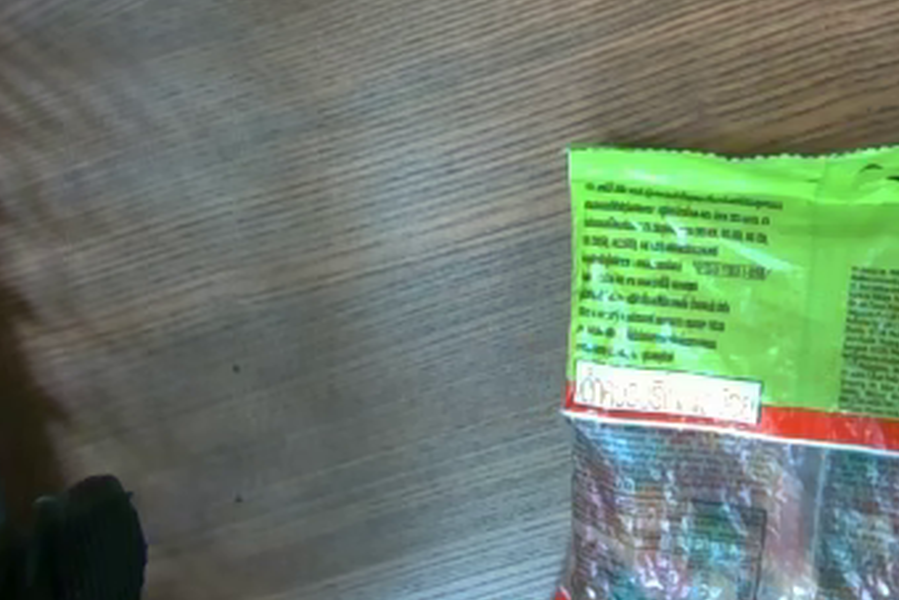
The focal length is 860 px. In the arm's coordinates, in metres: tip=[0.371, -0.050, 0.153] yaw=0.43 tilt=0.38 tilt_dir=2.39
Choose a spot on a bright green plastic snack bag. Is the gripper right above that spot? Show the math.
Bright green plastic snack bag: pixel (831, 300)
Going straight down, the gripper lands at: (649, 295)
Gap right in the picture ≈ 0.047 m
Gap up in the picture ≈ 0.000 m
Picture right, in the arm's axes = (cos(yaw), sin(yaw)) = (cos(0.43), sin(0.43)) = (0.909, 0.417)
Picture up, in the arm's axes = (-sin(yaw), cos(yaw)) = (-0.417, 0.909)
Move = gap right × picture right + gap up × picture up = 0.047 × (0.909, 0.417) + 0.000 × (-0.417, 0.909) = (0.043, 0.020) m
Goal = tip + move = (0.371, -0.050) + (0.043, 0.020) = (0.414, -0.030) m
Distance to move = √(0.043² + 0.020²) = 0.047 m
Lined up (within 0.02 m)? 0.047 ≥ 0.02, so no
